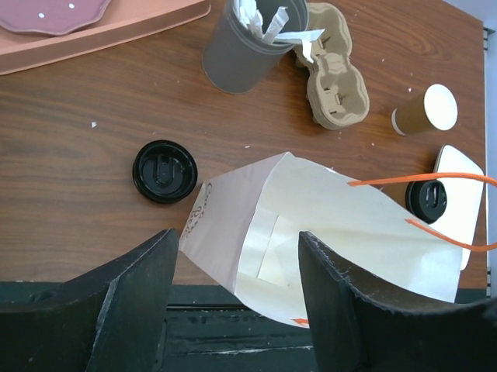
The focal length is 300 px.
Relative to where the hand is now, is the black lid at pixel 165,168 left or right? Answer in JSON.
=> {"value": "left"}
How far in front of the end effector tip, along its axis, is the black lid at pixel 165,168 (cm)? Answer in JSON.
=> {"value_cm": 23.2}
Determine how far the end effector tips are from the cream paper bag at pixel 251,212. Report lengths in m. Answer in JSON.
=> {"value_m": 0.085}
